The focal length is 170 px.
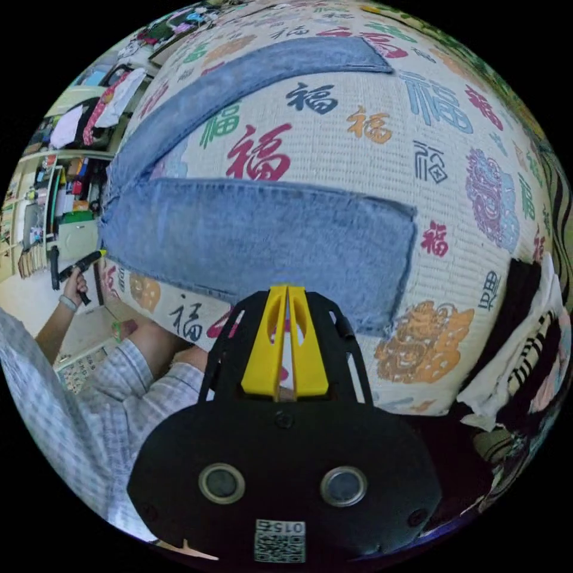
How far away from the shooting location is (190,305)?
0.317 metres

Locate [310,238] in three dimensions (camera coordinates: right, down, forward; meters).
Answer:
(0.029, -0.068, 0.215)

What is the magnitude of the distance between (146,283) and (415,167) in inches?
23.47

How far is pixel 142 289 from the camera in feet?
1.173

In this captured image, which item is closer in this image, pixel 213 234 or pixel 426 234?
pixel 426 234

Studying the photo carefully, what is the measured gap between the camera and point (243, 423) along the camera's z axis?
4.3cm

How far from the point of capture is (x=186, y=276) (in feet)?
0.984

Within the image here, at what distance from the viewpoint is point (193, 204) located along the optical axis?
0.254 m

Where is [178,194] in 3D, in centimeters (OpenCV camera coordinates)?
(-22.0, -19.0, 26.0)

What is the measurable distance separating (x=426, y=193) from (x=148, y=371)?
0.678 m

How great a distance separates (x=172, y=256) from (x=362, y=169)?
374 millimetres

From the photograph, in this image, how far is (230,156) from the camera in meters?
0.214

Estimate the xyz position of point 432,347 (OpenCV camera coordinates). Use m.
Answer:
(0.238, 0.094, 0.205)

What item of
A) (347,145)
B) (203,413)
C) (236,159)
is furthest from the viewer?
(236,159)

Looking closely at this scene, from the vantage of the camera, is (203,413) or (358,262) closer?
(203,413)

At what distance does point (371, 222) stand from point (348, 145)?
114 millimetres

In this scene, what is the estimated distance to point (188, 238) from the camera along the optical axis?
0.276 m

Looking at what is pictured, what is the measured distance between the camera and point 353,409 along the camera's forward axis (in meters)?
0.047

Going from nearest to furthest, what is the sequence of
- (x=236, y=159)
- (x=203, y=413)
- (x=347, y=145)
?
(x=203, y=413)
(x=347, y=145)
(x=236, y=159)

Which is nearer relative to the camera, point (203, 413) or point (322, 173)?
point (203, 413)

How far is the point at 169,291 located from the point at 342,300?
363mm

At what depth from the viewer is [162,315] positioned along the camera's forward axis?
348 mm

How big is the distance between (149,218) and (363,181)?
44.3cm
